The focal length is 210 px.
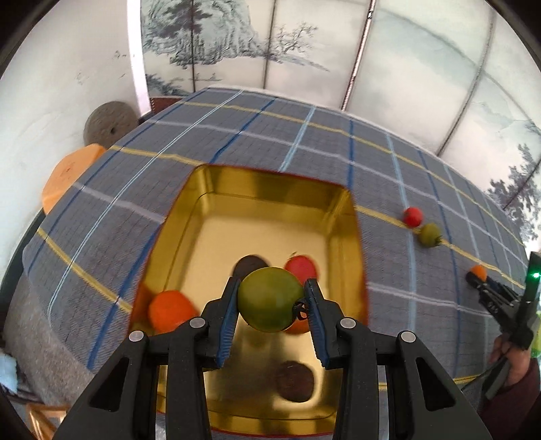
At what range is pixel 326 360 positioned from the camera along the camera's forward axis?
62 millimetres

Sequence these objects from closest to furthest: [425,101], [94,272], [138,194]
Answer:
[94,272] < [138,194] < [425,101]

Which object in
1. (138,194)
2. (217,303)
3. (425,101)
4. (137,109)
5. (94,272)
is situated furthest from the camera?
(137,109)

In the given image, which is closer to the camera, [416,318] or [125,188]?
[416,318]

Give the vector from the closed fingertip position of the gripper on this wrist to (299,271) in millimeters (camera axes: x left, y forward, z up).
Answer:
(-25, 46, -2)

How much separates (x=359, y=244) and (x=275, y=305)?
0.371 ft

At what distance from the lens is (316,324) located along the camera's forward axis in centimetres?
8.1

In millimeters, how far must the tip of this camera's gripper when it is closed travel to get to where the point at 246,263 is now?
48

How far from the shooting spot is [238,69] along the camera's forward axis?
90.6 cm

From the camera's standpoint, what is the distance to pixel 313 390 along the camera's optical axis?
120mm

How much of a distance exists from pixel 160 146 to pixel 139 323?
298 mm

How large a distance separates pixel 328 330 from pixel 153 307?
0.135 metres

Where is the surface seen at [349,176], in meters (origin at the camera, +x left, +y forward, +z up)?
(-0.125, 0.307, 0.084)

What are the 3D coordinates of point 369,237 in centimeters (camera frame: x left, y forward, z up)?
(-12.4, 24.2, -1.0)

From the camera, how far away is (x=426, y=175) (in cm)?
36.1

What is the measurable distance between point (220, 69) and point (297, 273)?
126.4cm

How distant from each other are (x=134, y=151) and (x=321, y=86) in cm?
81.6

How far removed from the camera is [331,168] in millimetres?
312

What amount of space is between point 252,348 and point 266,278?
100 mm

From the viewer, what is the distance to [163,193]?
24.7 cm

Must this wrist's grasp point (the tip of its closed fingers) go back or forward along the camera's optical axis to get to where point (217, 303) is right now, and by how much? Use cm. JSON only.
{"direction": "back", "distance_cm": 4.0}

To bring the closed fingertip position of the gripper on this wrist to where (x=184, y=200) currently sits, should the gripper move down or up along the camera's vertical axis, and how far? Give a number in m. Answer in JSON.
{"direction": "up", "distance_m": 0.064}

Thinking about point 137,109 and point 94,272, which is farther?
point 137,109

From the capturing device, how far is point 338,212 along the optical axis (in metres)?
0.236

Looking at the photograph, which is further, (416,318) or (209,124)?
(209,124)

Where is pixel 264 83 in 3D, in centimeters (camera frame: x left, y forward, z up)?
(3.4, 94.0, 80.0)

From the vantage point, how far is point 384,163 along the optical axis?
0.351m
